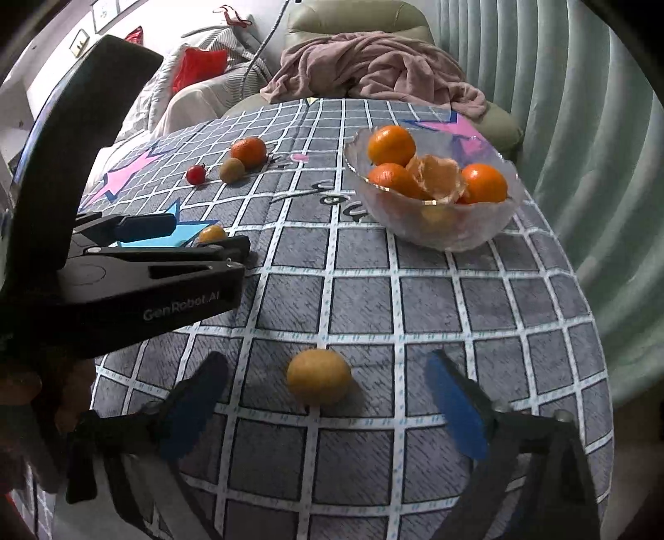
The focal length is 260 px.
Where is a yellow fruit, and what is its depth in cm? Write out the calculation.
Pixel: (318, 376)
Edge pixels: (286, 377), (352, 377)
Apparent size = 352 - 286 = 66 px
True size ≈ 2.7 cm
Depth = focal length · true size / apparent size = 260 · 2.7 / 66 = 10.6 cm
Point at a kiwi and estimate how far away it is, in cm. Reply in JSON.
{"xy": [232, 169], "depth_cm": 22.1}
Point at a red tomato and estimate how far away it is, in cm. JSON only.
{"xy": [196, 175], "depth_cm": 23.3}
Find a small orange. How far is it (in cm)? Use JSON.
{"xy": [211, 234], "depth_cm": 16.1}
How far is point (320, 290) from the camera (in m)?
0.146
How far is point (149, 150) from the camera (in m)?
0.399
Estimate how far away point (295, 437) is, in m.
0.100
